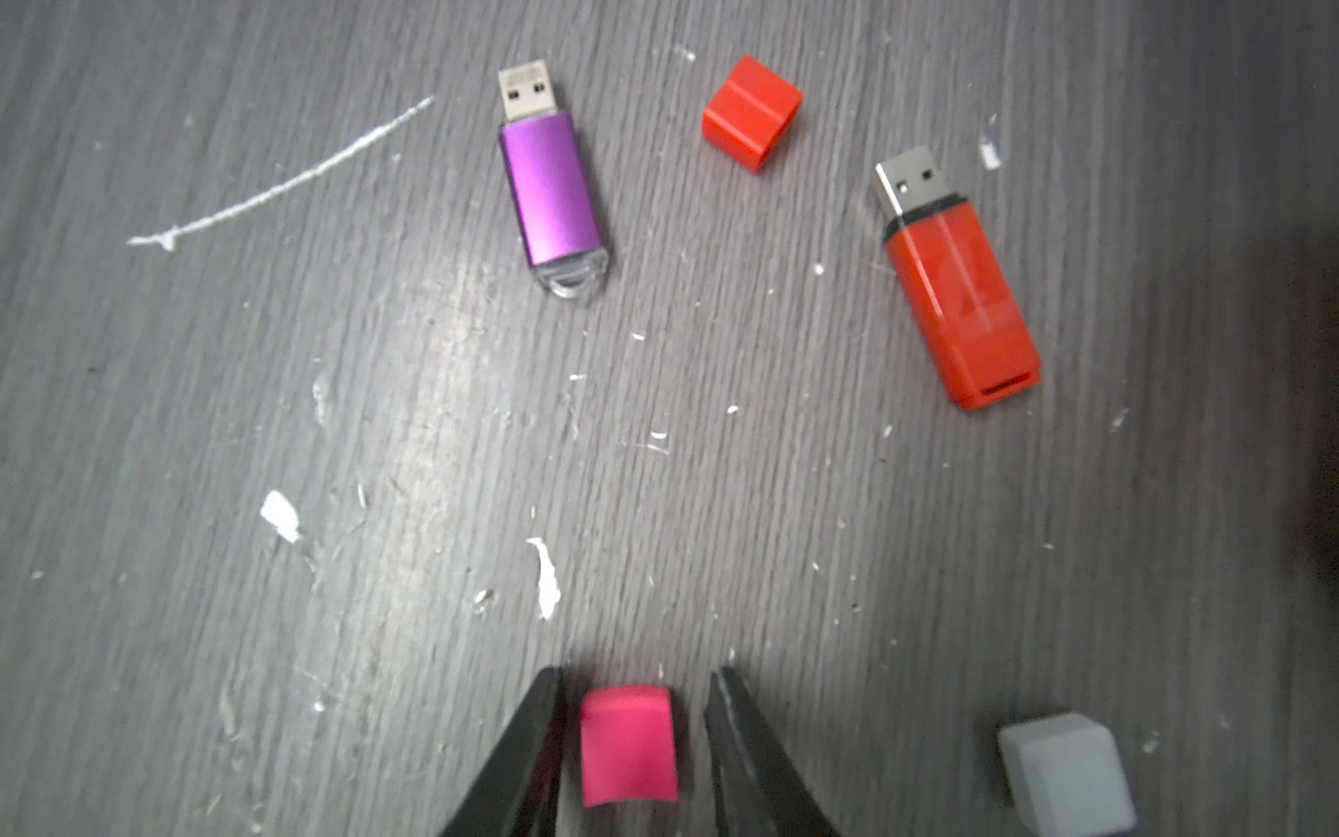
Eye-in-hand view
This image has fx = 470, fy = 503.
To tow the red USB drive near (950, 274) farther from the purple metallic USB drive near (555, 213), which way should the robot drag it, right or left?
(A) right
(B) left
A
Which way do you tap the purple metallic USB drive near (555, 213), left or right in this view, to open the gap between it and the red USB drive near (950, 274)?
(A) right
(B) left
B
